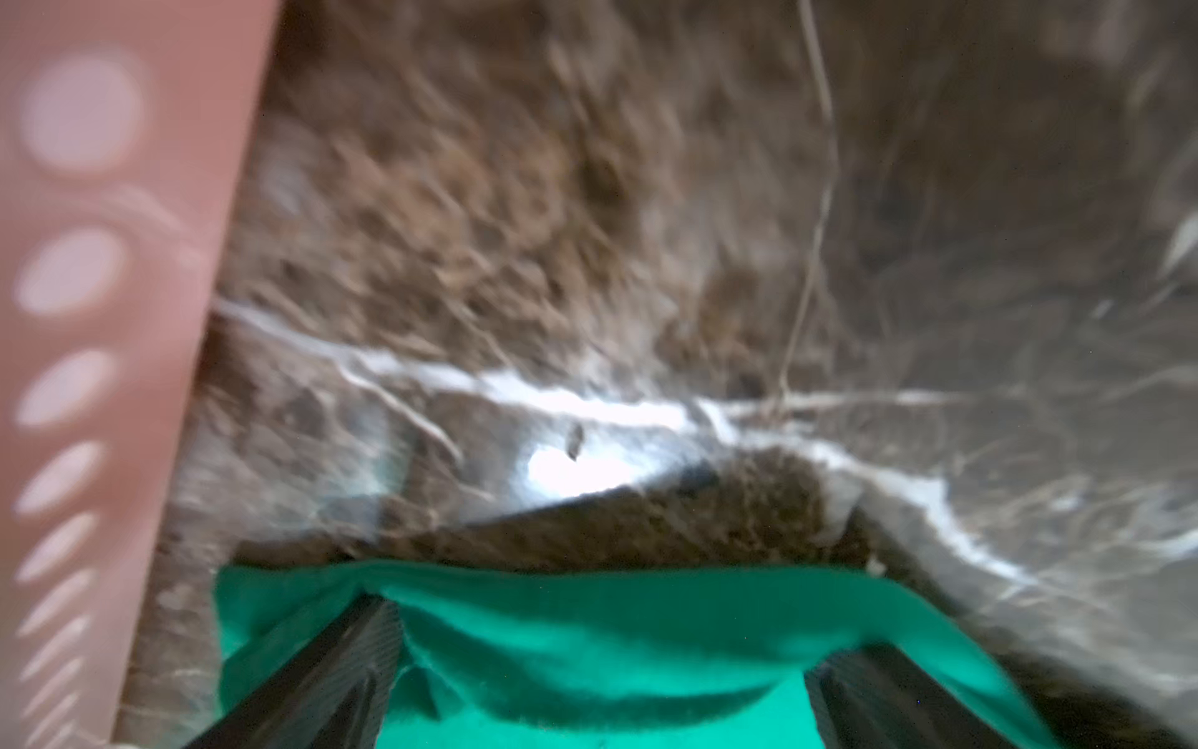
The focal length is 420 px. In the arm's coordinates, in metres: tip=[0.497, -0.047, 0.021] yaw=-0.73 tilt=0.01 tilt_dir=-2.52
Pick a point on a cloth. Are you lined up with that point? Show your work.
Cloth: pixel (513, 635)
Spot straight below the gripper: (595, 592)
Error right in the picture ≈ -0.018 m
Error up in the picture ≈ 0.002 m
Picture right, in the arm's axes = (cos(yaw), sin(yaw)) = (cos(-0.73), sin(-0.73)) = (0.745, -0.667)
Picture up, in the arm's axes = (-sin(yaw), cos(yaw)) = (0.667, 0.745)
Move = error right · picture right + error up · picture up = -0.018 · (0.745, -0.667) + 0.002 · (0.667, 0.745) = (-0.012, 0.013) m
New position = tip + move = (0.497, -0.047) + (-0.012, 0.013) = (0.485, -0.034) m
Length of the move = √((-0.012)² + 0.013²) = 0.018 m
Lined up (within 0.02 m)? 0.018 < 0.02, so yes
